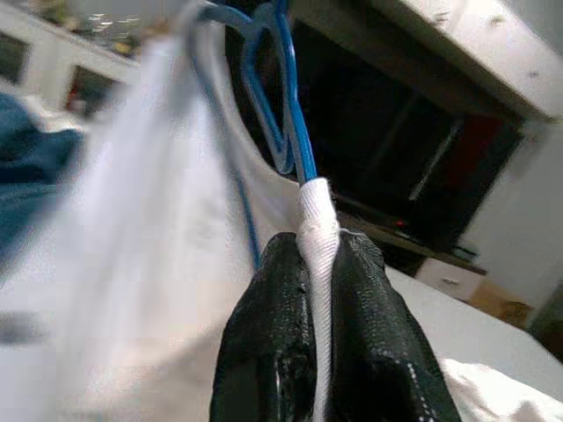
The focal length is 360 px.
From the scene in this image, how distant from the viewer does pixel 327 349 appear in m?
0.07

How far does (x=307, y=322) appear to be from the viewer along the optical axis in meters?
0.06

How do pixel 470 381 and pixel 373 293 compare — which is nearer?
pixel 373 293

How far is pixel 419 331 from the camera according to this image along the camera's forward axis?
6.6cm

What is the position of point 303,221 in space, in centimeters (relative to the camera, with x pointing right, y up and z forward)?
(0.5, -0.3, 8.3)

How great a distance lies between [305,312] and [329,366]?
0.01m

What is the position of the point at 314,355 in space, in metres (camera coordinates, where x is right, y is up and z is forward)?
(0.006, -0.025, 0.061)

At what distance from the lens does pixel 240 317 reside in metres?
0.07

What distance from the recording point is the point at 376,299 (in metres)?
0.07

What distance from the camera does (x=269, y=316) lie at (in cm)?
6.2

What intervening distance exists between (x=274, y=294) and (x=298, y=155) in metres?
0.04

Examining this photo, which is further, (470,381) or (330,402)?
(470,381)

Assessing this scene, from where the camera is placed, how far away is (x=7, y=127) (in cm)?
35.9

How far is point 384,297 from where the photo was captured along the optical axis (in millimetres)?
66

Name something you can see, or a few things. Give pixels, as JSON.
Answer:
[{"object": "blue hanger", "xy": [284, 105]}]

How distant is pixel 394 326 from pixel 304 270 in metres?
0.02

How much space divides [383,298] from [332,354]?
0.01 metres
